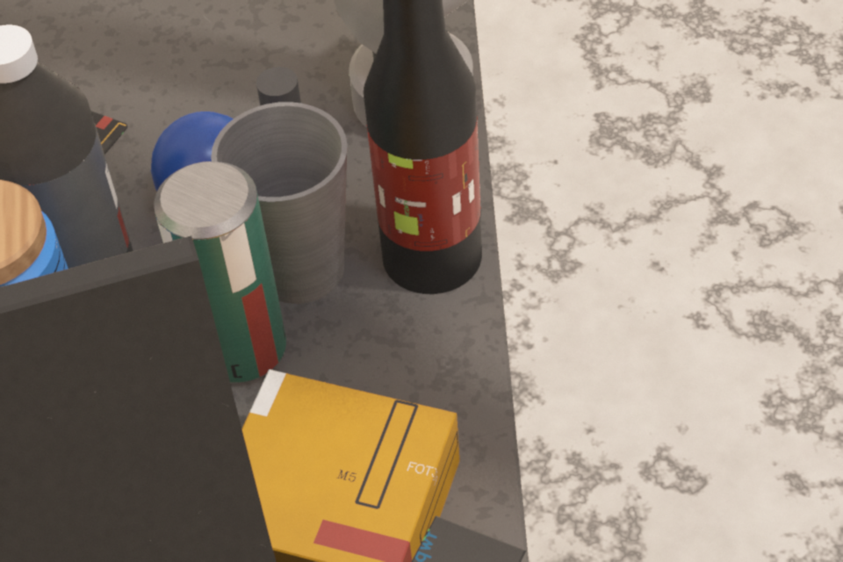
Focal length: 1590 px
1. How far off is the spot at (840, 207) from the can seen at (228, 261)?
roughly 50.1 inches
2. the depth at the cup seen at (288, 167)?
36.4 inches, roughly.
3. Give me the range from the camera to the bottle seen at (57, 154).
About 33.5 inches.
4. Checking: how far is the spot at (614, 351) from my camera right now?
Roughly 71.4 inches from the viewpoint.
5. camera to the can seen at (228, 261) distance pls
Roughly 32.1 inches from the viewpoint.
